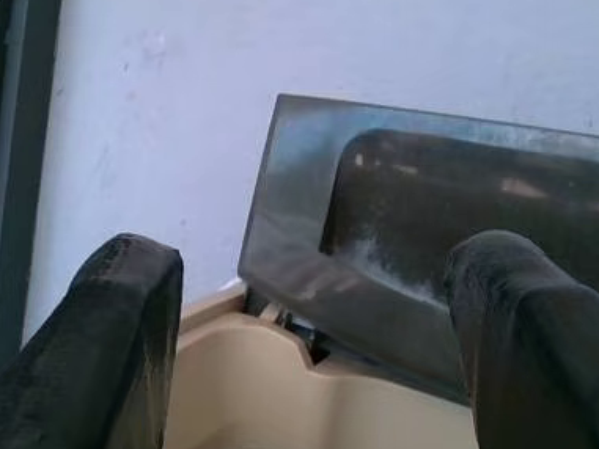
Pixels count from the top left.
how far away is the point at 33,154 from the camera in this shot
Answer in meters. From where the picture was taken, the point at 33,154 is about 0.666 m away.
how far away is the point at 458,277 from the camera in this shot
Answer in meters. From where the picture was taken, the point at 458,277 is about 0.103 m away.
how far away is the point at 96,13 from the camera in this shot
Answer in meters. From where the picture was taken, the point at 96,13 is about 0.629 m away.
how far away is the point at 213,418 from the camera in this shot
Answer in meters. From where the picture was taken, the point at 213,418 is about 0.399 m away.
